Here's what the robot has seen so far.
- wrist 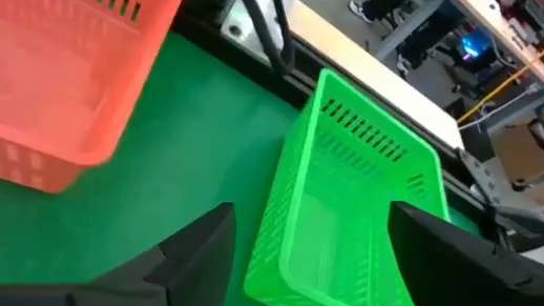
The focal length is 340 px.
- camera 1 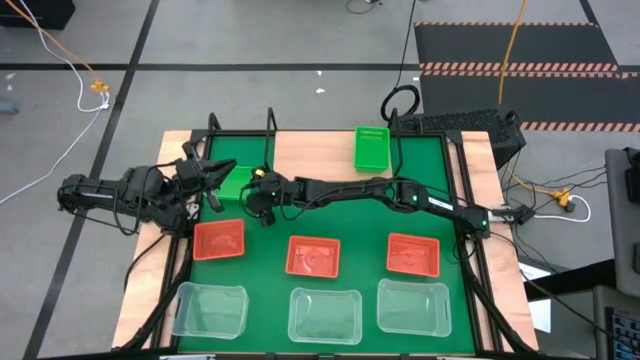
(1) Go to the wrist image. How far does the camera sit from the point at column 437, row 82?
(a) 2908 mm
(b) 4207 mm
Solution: (a) 2908 mm
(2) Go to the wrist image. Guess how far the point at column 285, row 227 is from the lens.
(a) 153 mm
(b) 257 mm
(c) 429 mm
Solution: (a) 153 mm
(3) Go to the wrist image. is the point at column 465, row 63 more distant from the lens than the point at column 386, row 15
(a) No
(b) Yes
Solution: (b) Yes
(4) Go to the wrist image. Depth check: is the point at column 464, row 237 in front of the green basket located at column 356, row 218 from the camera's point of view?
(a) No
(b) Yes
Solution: (b) Yes
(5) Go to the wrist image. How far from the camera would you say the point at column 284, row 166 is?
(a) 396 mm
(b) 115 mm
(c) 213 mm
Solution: (c) 213 mm
